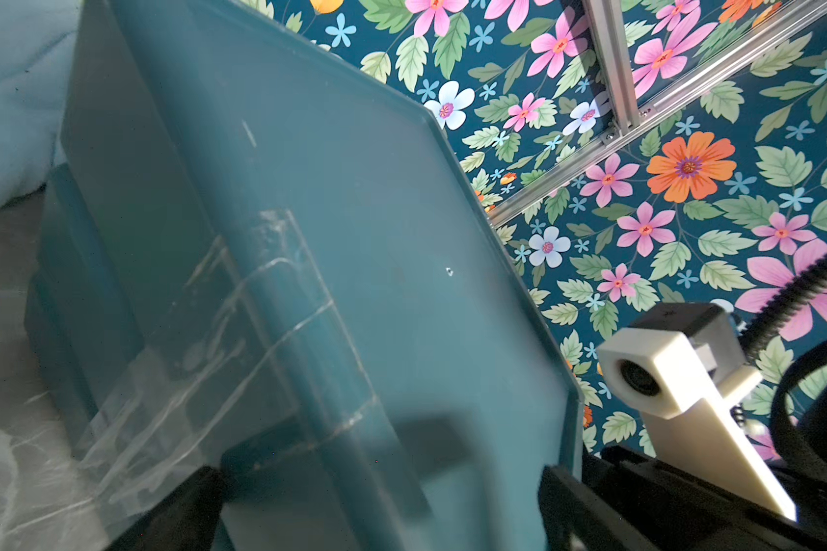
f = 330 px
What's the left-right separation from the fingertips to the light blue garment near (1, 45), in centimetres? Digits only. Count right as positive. -21.4
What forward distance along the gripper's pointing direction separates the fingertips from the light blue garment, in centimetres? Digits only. 15.9
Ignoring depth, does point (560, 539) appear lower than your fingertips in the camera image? yes
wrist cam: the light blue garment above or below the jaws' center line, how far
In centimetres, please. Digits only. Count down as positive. -12.3
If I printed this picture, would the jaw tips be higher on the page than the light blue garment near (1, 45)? no
